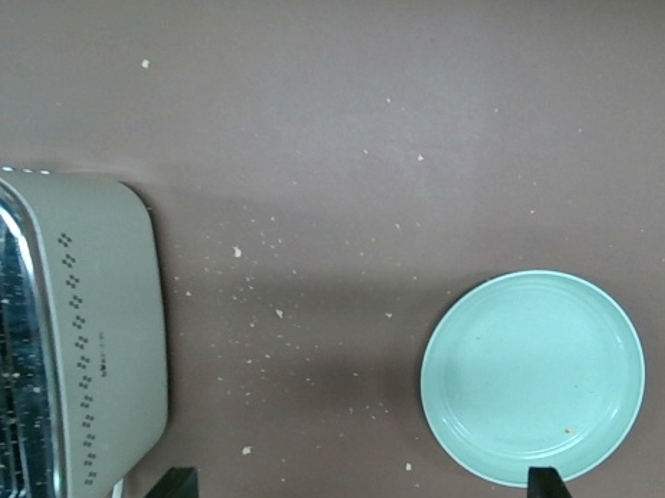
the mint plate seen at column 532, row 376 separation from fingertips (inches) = 14.5
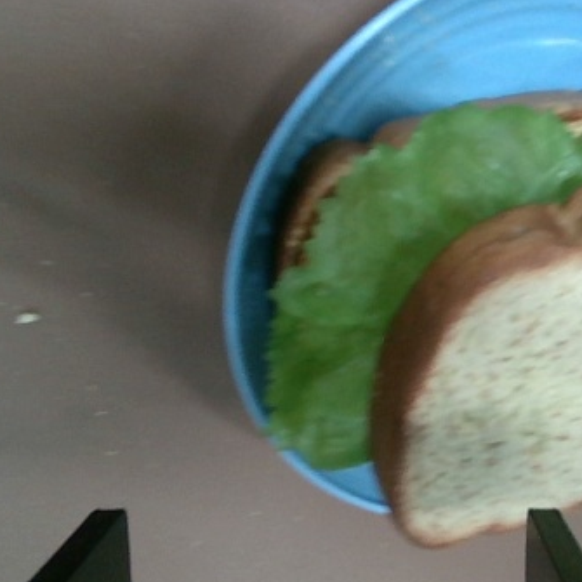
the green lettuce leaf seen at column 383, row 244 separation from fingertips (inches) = 2.7
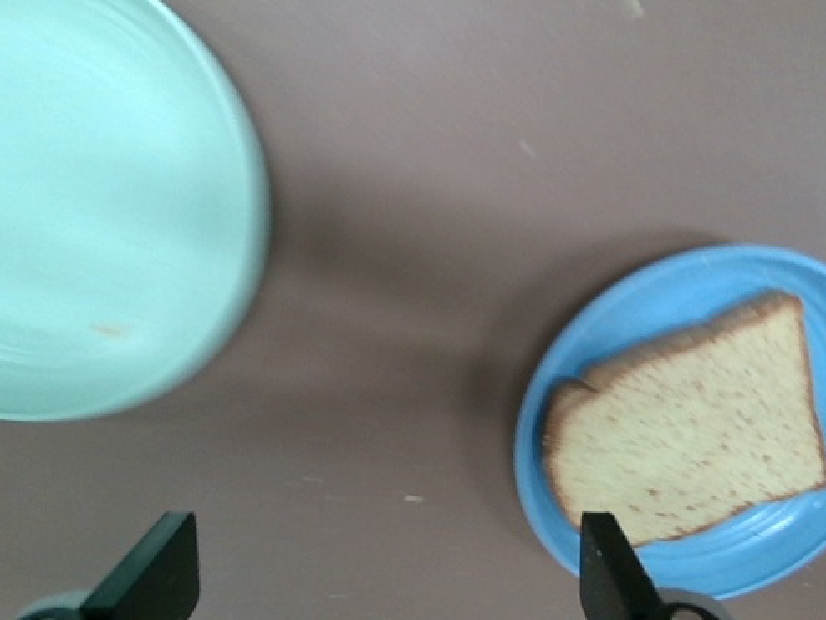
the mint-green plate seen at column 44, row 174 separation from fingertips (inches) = 8.4
